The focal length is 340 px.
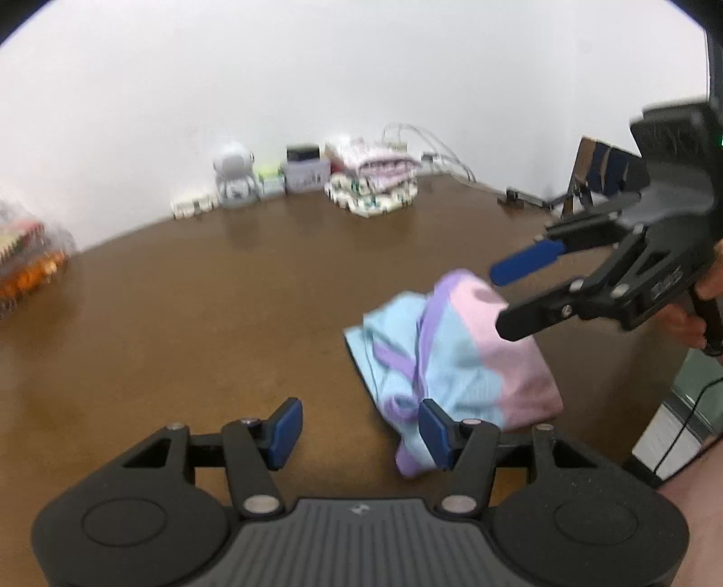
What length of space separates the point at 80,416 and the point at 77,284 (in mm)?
314

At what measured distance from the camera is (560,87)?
0.809 m

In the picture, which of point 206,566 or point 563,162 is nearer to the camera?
point 206,566

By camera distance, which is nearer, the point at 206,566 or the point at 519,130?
the point at 206,566

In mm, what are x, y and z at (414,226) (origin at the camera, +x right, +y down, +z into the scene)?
(80, -144, 502)

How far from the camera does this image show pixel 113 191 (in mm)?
509

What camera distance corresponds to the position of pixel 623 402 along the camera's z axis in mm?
224

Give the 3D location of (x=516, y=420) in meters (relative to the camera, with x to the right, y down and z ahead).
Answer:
(0.109, 0.069, 0.216)

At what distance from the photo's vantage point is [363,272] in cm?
39.3

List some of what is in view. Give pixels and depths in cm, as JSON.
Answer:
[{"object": "brown wooden table", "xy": [226, 316], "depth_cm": 33.0}, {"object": "chair", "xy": [601, 176], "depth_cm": 70.1}]

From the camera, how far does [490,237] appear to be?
475mm

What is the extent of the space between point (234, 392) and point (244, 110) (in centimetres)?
59.5

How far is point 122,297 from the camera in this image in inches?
14.50

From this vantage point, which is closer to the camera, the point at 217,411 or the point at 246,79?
the point at 217,411

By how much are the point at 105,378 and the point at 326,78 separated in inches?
27.32

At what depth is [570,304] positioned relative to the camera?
0.159 meters

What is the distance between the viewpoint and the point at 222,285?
37.9 centimetres

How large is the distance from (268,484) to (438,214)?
547mm
